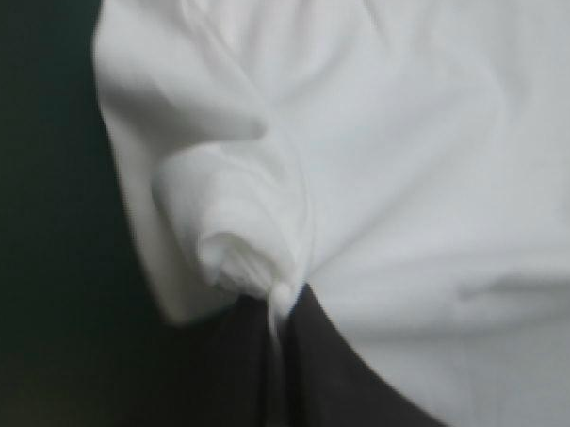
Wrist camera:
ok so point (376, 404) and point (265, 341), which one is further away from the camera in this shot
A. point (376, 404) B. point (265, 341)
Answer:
B. point (265, 341)
